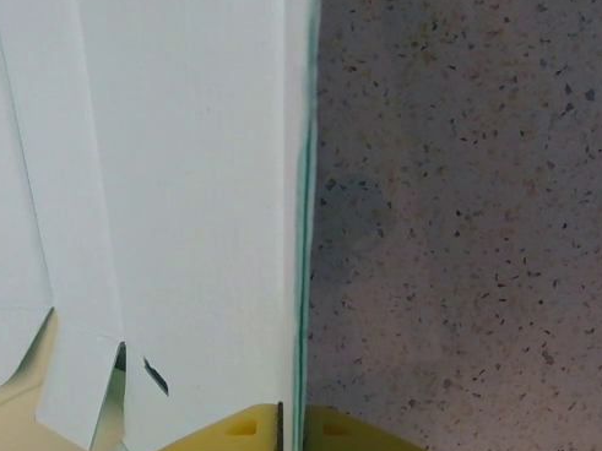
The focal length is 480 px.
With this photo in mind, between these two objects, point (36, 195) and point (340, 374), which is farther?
point (340, 374)

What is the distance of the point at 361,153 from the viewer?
0.19 m

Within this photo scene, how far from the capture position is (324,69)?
0.617ft

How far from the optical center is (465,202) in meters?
0.20

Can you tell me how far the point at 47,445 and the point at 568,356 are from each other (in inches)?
8.76

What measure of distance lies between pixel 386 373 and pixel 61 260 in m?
0.14

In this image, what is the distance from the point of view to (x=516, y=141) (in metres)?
0.19

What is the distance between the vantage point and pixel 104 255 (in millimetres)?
159

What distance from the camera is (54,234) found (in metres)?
0.17

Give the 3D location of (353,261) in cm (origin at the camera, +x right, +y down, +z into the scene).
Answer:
(2.2, 1.5, 19.9)

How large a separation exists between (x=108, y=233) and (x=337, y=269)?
0.09m

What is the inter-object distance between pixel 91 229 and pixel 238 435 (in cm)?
11.0

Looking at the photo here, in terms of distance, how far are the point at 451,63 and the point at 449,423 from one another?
0.15m

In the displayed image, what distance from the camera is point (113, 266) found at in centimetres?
15.7

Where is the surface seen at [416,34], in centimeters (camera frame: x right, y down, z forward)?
(4.4, -7.2, 18.7)

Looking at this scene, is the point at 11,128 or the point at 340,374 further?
the point at 340,374

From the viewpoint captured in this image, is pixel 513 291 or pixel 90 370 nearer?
pixel 90 370

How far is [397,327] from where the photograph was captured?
0.20m

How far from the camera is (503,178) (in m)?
0.20

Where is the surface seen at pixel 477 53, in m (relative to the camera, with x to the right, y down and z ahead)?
(0.067, -0.066, 0.188)

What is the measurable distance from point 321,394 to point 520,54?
0.520 feet
